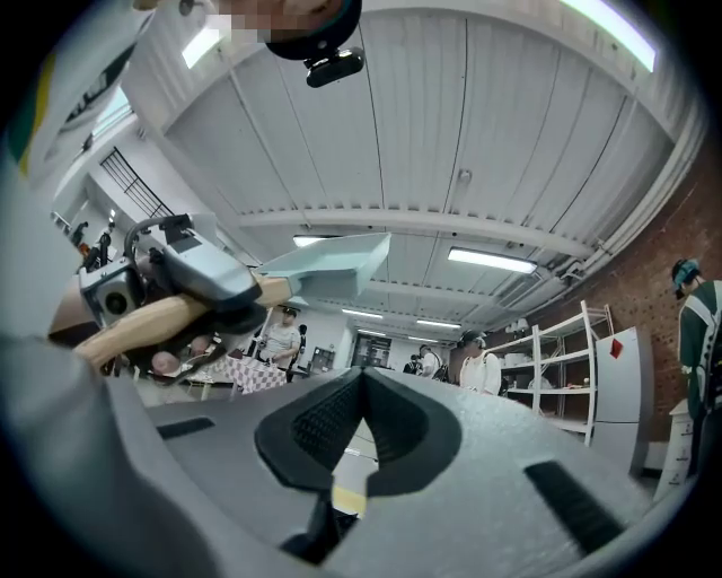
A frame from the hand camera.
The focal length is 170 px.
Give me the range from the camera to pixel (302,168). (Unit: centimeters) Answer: It's 170.3 centimeters away.
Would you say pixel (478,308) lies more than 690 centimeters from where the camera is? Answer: no
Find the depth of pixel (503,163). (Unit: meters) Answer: I'd estimate 1.114 meters.
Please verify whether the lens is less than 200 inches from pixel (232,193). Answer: yes
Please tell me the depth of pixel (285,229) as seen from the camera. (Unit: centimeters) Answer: It's roughly 280.6 centimeters from the lens.
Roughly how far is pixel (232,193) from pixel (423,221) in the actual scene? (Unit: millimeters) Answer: Close to 2940 millimeters.
